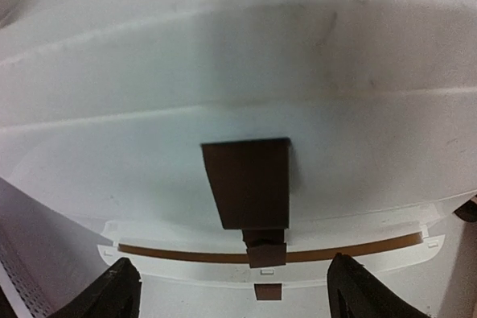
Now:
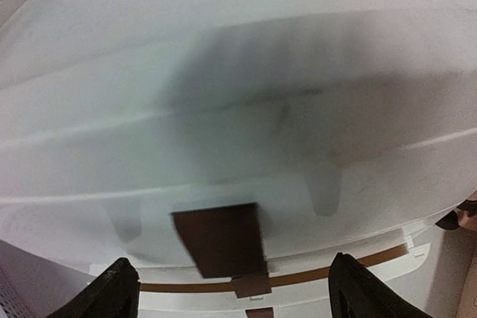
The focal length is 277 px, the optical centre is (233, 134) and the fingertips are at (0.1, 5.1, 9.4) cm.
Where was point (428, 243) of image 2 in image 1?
[442, 235]
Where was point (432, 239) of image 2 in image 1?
[447, 231]
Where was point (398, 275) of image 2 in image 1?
[413, 263]
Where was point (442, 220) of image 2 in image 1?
[460, 210]
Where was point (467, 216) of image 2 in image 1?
out of view
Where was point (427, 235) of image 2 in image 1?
[442, 226]
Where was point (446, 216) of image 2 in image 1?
[466, 205]
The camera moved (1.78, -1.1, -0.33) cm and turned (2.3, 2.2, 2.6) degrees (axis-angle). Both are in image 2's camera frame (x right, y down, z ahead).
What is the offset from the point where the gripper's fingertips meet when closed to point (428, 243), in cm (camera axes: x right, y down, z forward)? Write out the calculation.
In image 1: (442, 235)
Lens distortion: too large to triangulate
Estimated depth ~ 22.2 cm
Right of the camera ~ 20.1 cm
Down from the camera ~ 11.2 cm
From the fingertips = (right, down, depth) - fingertips = (20.1, 11.2, 22.2) - (0.1, 5.1, 9.4) = (20.0, 6.1, 12.8) cm
Between the fingers? no
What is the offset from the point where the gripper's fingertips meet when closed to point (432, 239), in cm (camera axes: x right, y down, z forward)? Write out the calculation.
In image 1: (447, 231)
Lens distortion: too large to triangulate
Estimated depth ~ 22.3 cm
Right of the camera ~ 20.7 cm
Down from the camera ~ 10.9 cm
From the fingertips = (right, down, depth) - fingertips = (20.7, 10.9, 22.3) - (0.1, 5.1, 9.4) = (20.6, 5.8, 12.9) cm
Between the fingers? no
